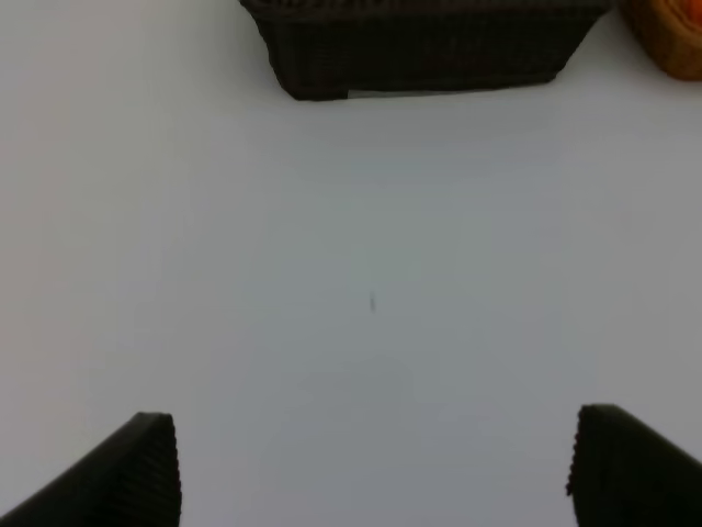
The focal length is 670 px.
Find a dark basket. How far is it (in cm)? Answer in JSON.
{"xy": [422, 49], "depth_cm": 52.1}
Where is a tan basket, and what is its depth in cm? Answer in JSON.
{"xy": [669, 38], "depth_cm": 57.7}
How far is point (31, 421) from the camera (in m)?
0.391
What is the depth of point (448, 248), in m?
0.480
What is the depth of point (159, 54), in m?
0.582
